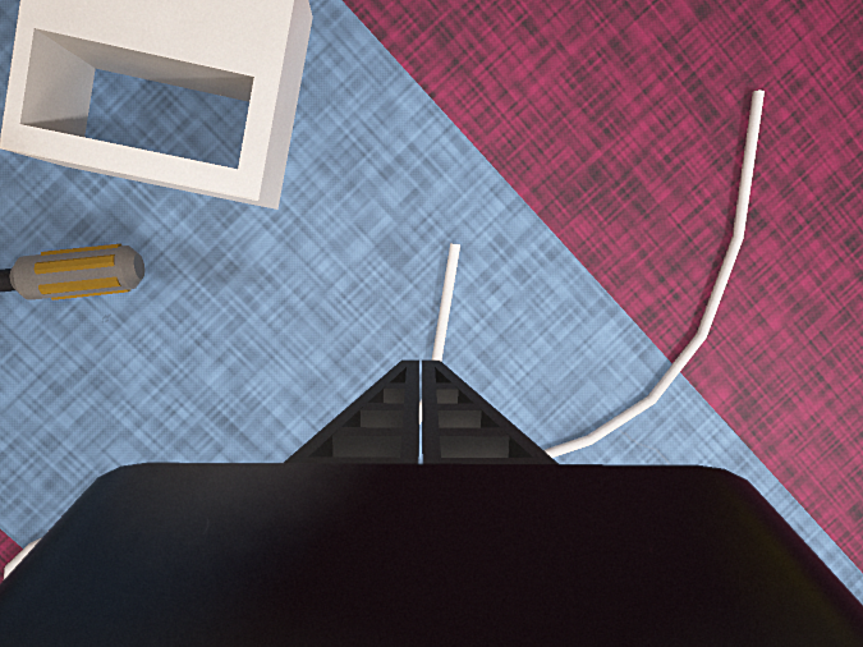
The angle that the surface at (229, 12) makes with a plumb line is 90°.
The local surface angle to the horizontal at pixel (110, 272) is 7°.
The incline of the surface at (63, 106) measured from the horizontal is 90°.
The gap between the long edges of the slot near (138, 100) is 27 millimeters.
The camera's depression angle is 81°.
